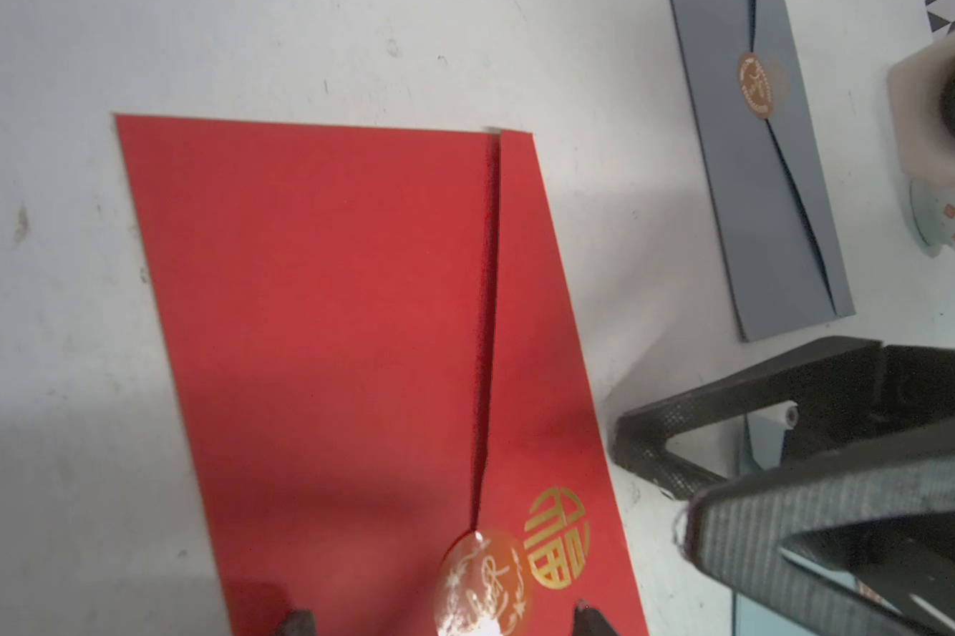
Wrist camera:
How far is it, along the gripper's heading, from the fingertips to the envelope at (361, 292)? I need it in centimetres. 5.0 cm more.
Distance, please: fingertips to the round orange seal at (485, 572). I need it in centimetres. About 3.6 cm from the round orange seal at (485, 572).
In the wrist camera image, what side-to-side and up-down translation aligns the tool tip with the envelope at (361, 292)? I need it in centimetres. Translate 1.4 cm left and 4.6 cm up.
